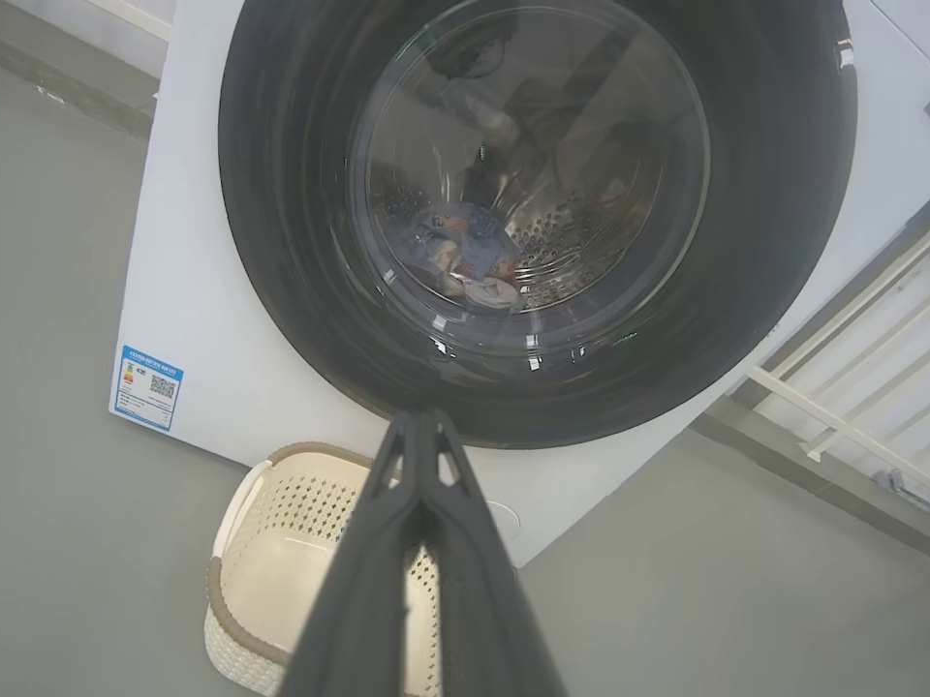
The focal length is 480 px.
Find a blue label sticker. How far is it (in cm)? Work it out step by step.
Position in the image: (148, 380)
Edge pixels: (118, 377), (175, 399)
Apparent size = √((175 − 118)² + (399 − 377)²) = 61 px
Physical size ≈ 6.7 cm
Depth = focal length × physical size / apparent size = 480 × 6.7 / 61 = 52.7 cm
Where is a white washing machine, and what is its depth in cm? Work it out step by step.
Position in the image: (488, 204)
Edge pixels: (127, 282), (844, 282)
Apparent size = 844 − 127 = 717 px
Physical size ≈ 67.1 cm
Depth = focal length × physical size / apparent size = 480 × 67.1 / 717 = 44.9 cm
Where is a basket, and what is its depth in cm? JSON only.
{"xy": [282, 529], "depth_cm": 57.7}
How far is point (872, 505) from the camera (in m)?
1.473
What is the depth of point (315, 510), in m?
0.577
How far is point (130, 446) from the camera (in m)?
0.567
